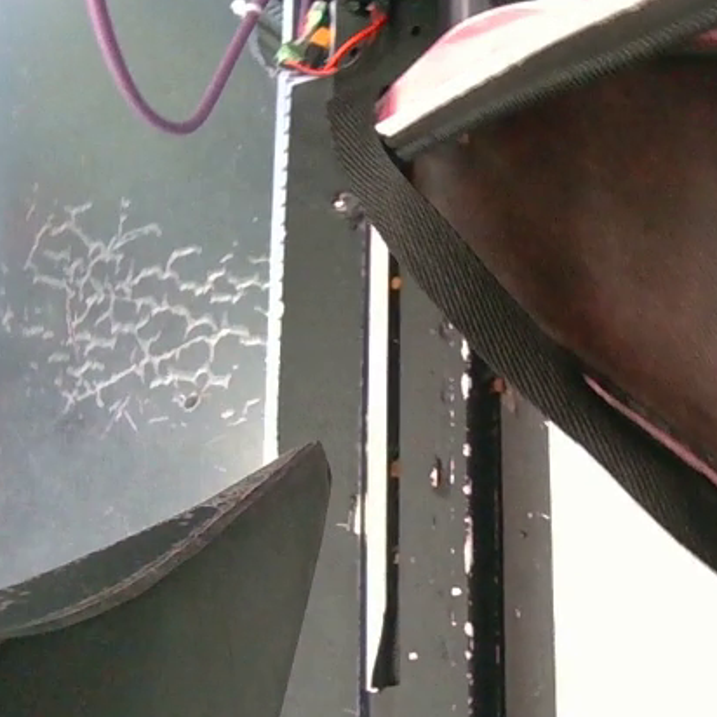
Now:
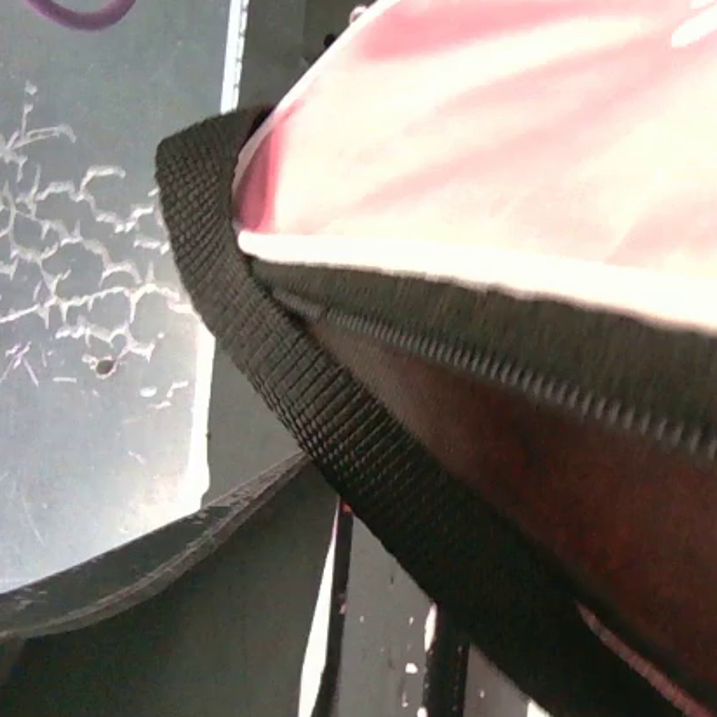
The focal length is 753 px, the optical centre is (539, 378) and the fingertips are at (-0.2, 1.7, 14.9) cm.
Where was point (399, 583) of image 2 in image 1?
[440, 522]
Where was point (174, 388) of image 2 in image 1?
[249, 406]
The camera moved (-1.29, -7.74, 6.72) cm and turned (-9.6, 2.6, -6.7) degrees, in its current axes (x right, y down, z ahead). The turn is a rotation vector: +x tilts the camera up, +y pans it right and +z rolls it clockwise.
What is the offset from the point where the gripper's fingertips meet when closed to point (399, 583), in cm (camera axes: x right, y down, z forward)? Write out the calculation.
Match in image 1: (440, 522)
Lens distortion: small
Corrected for the turn = (440, 522) rotated by (9.6, -2.6, 6.7) degrees = (398, 381)
Disparity in y = 381 - 583 = -202 px
Pixels from centre = 381 - 378 = 3 px
Depth = (focal length × move down - pixels from centre × move ahead) / disparity = (753 × (-7.74) - 3 × 6.72) / (-202) = (-5828.22 - 20.16) / (-202) = -5848.38 / (-202) = 29.0 cm
Right of the camera = (x - centre x) × depth / focal length = (399 - 539) × 29.0 / 753 = -5.4 cm
Down from the camera = (y - centre y) × depth / focal length = (583 - 378) × 29.0 / 753 = 7.9 cm
Offset = (right, down, depth) - fingertips = (-5.4, 7.9, 29.0) - (-0.2, 1.7, 14.9) = (-5.2, 6.2, 14.1) cm
Would closing now pinch that exact spot? no
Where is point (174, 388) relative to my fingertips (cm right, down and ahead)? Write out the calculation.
Match in image 1: (249, 406)
Lens distortion: small
Corrected for the turn = (249, 406) rotated by (9.6, -2.6, 6.7) degrees = (212, 242)
Disparity in y = 242 - 388 = -146 px
Pixels from centre = 242 - 378 = -136 px
Depth = (focal length × move down - pixels from centre × move ahead) / disparity = (753 × (-7.74) - (-136) × 6.72) / (-146) = (-5828.22 - (-913.92)) / (-146) = -4914.3 / (-146) = 33.7 cm
Right of the camera = (x - centre x) × depth / focal length = (174 - 539) × 33.7 / 753 = -16.3 cm
Down from the camera = (y - centre y) × depth / focal length = (388 - 378) × 33.7 / 753 = 0.4 cm
Offset = (right, down, depth) - fingertips = (-16.3, 0.4, 33.7) - (-0.2, 1.7, 14.9) = (-16.1, -1.3, 18.8) cm
Would closing now pinch that exact spot? no
